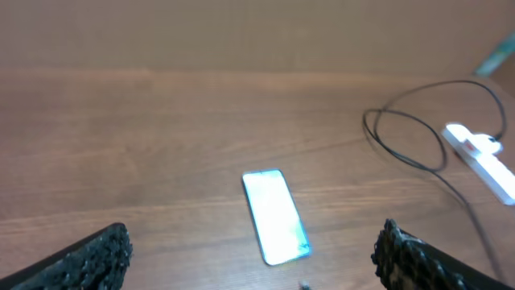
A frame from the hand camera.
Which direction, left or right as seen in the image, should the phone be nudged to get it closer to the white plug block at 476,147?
Right
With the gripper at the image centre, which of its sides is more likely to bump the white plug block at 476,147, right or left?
Right
